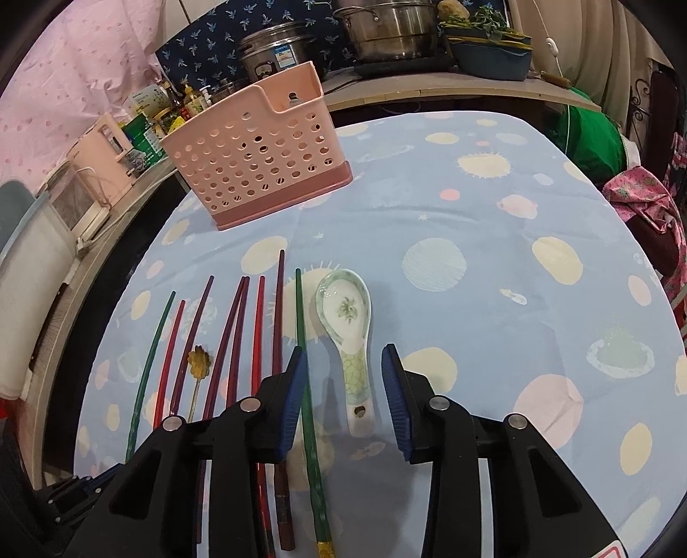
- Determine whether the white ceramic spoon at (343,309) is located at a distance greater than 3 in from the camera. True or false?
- True
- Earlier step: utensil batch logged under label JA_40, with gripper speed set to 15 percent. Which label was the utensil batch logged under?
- The utensil batch was logged under label JA_40.
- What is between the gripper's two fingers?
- It is a white ceramic soup spoon with a green leaf pattern.
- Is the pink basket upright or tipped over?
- Upright
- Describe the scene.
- A black gripper reaches over a table with a blue, spotted cloth, where red and green chopsticks lie beside a patterned ceramic spoon. A pink perforated basket stands toward the back of the table. Behind it are counters holding metal pots, bottles and other kitchen items.
